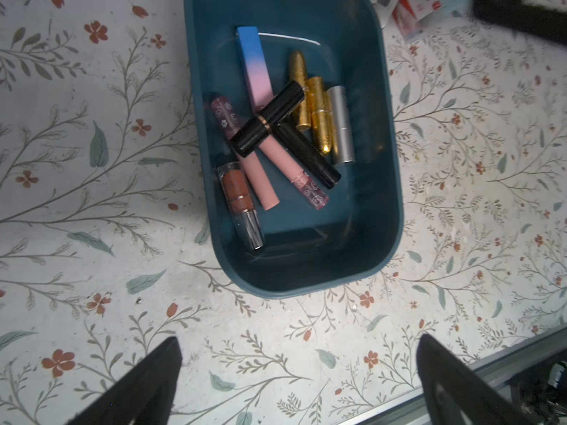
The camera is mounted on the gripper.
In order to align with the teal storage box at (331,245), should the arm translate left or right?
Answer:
right
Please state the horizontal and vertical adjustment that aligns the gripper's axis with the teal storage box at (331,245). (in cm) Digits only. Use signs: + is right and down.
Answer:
(3.7, 5.7)
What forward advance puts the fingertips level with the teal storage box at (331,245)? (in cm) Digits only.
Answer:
15.1
